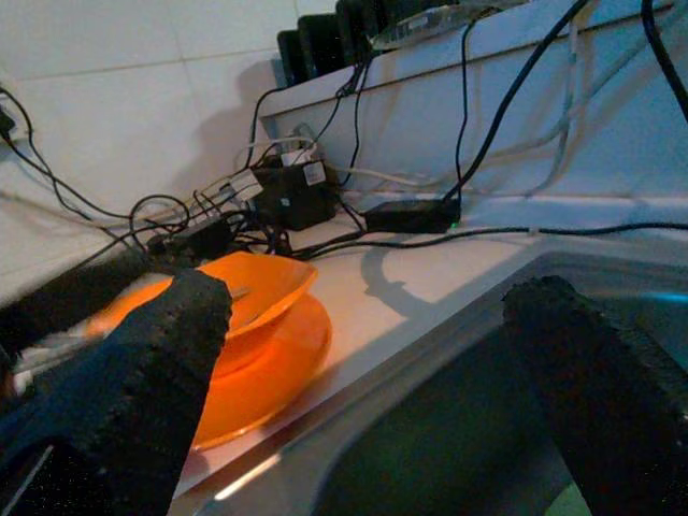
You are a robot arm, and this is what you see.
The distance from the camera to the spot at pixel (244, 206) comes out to 840mm.
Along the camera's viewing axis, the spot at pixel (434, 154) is 556mm out.
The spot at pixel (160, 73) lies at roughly 767mm from the camera.
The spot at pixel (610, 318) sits 72mm from the camera.
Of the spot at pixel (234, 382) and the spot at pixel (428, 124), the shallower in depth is the spot at pixel (234, 382).
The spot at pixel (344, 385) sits 302mm from the camera.
